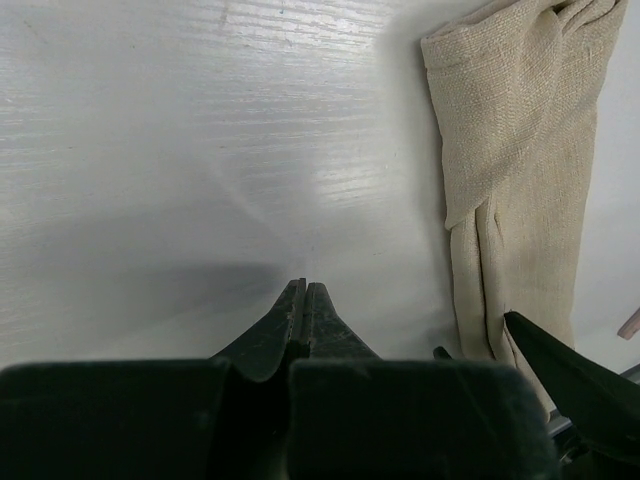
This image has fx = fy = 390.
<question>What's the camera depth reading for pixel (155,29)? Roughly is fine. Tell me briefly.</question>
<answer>Roughly 0.11m.</answer>
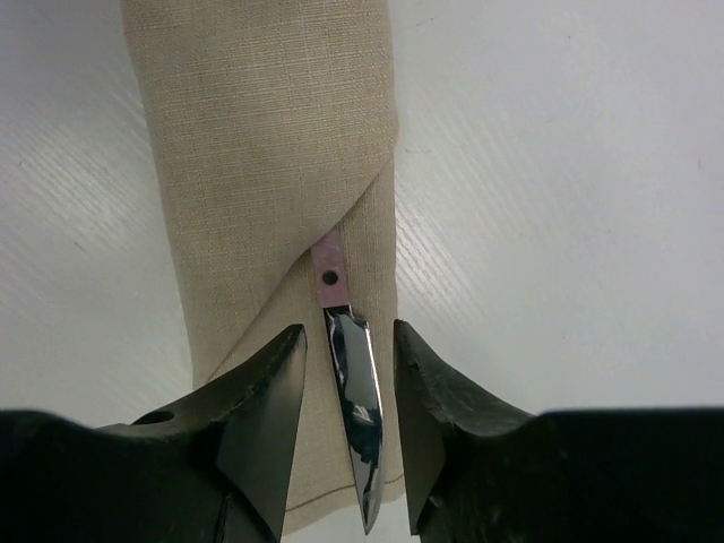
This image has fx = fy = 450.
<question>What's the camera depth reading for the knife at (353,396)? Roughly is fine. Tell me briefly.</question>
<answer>Roughly 0.20m.</answer>
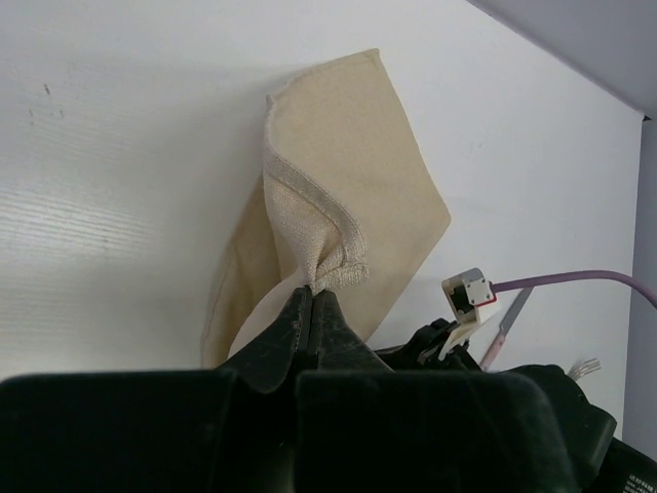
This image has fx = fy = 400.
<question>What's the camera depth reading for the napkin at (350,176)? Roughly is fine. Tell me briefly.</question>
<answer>Roughly 0.44m.</answer>
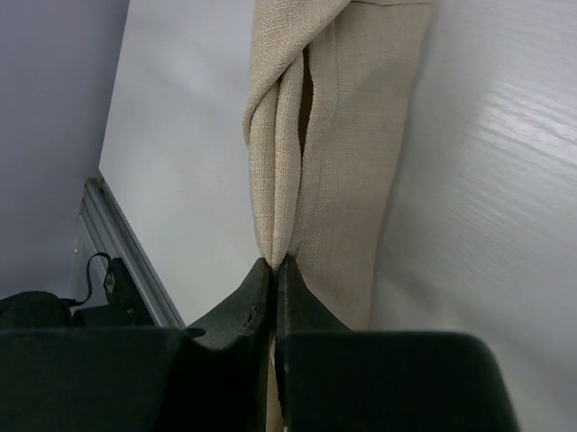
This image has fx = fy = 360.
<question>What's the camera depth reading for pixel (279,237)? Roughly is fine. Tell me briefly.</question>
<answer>Roughly 0.13m.</answer>
